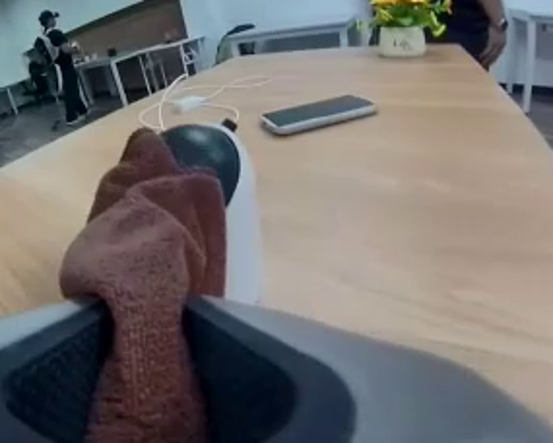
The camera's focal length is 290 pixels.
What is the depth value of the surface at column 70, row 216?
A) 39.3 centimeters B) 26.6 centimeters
B)

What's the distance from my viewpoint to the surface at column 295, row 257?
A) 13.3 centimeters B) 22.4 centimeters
B)

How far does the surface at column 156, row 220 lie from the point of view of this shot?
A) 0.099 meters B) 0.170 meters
A)

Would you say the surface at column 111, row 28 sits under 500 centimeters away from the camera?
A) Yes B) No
A)

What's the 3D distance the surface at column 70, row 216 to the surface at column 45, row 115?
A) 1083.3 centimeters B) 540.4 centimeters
B)

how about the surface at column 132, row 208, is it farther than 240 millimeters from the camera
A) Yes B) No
B)

